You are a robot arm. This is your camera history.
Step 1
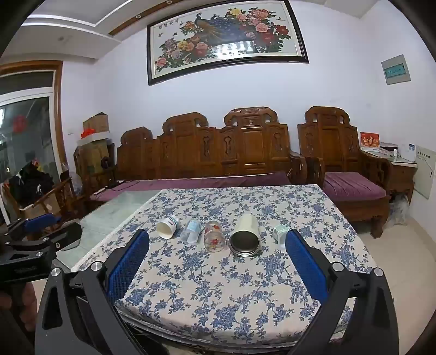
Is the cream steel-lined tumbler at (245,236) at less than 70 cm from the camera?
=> Yep.
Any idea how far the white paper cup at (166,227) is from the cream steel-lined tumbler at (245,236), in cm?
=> 28 cm.
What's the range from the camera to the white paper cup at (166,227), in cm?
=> 56 cm.
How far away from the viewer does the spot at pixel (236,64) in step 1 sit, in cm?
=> 140 cm.
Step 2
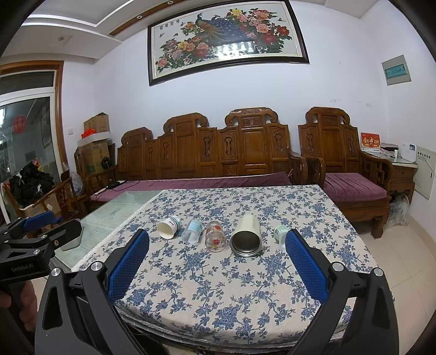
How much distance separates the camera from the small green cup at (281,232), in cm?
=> 46 cm.
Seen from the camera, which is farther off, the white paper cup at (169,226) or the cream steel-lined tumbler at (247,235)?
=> The white paper cup.
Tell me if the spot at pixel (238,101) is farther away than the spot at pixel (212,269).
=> Yep.
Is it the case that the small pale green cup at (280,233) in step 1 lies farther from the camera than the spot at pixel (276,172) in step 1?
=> Nope.
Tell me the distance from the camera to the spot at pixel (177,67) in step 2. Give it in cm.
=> 153 cm.
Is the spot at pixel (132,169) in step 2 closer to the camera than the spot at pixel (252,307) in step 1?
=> Nope.
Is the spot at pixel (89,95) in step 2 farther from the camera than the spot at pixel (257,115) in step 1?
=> Yep.
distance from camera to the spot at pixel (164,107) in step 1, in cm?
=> 173 cm.
